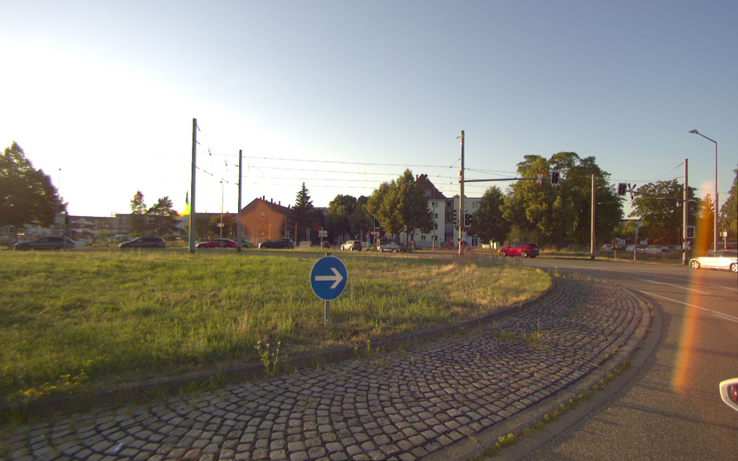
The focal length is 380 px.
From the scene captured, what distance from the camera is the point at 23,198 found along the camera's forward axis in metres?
53.4

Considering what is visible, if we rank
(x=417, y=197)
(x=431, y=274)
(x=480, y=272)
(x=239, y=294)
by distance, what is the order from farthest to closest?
(x=417, y=197)
(x=480, y=272)
(x=431, y=274)
(x=239, y=294)

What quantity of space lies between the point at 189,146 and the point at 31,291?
19.4m

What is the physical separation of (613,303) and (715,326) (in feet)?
5.79

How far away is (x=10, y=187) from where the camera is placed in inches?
2149

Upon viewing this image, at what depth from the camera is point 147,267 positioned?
11.3 meters

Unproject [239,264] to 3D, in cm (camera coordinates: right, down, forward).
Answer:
(-435, 98, 1240)

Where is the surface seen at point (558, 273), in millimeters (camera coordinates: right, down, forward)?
(7394, 1525, 14976)

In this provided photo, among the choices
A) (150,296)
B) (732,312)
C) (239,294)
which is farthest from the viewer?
(732,312)

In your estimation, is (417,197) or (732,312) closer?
(732,312)

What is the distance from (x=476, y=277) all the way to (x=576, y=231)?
185ft

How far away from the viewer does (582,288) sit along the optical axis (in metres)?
10.6

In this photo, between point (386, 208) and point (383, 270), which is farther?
point (386, 208)

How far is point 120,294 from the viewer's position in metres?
6.98

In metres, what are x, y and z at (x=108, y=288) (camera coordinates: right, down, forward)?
(-5.33, 1.08, 7.66)

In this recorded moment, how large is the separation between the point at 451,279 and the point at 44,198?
67.9m

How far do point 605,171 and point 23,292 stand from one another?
2689 inches

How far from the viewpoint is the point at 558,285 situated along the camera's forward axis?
11.1m

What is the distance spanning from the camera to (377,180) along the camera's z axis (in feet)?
230

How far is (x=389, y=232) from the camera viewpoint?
202 ft

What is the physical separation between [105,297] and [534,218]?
4975 cm

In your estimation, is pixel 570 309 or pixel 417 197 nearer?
pixel 570 309

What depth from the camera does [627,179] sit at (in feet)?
100
